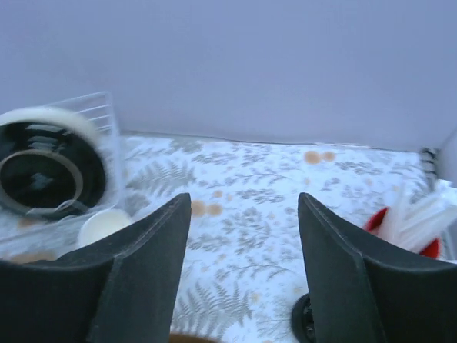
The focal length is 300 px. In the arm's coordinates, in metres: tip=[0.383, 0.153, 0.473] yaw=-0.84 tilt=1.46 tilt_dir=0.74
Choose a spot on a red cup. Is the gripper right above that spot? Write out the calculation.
Red cup: pixel (431, 251)
Spot straight below the gripper: (254, 318)
Error right in the picture ≈ 0.272 m
Error up in the picture ≈ 0.076 m
Picture right, in the arm's axes = (cos(yaw), sin(yaw)) = (cos(-0.84), sin(-0.84)) = (0.667, -0.745)
Picture up, in the arm's axes = (-sin(yaw), cos(yaw)) = (0.745, 0.667)
Move = error right * picture right + error up * picture up = 0.272 * (0.667, -0.745) + 0.076 * (0.745, 0.667) = (0.238, -0.152) m
Goal = tip + move = (0.383, 0.153) + (0.238, -0.152) = (0.621, 0.001) m
Distance to move = sqrt(0.238^2 + (-0.152)^2) = 0.282 m
Lined up (within 0.02 m)? 0.282 >= 0.02, so no
